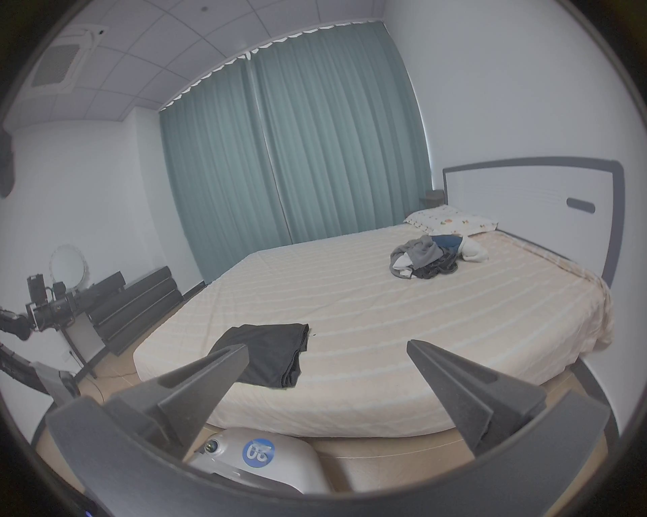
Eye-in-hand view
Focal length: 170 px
In this photo, of the point at (459, 362) and the point at (377, 156), the more distant one is the point at (377, 156).
Compared with the point at (245, 379), the point at (372, 168) is farther from the lens by 1.30 m.
From the viewpoint of this photo, the point at (379, 155) is 1.62 m away.
For the point at (207, 232) versus the point at (420, 169), the deeper object is the point at (207, 232).
distance from the point at (459, 362) to the point at (372, 168) is roughly 1.96 m
Straight-line distance, the point at (245, 379) to the point at (207, 232): 2.36 m.
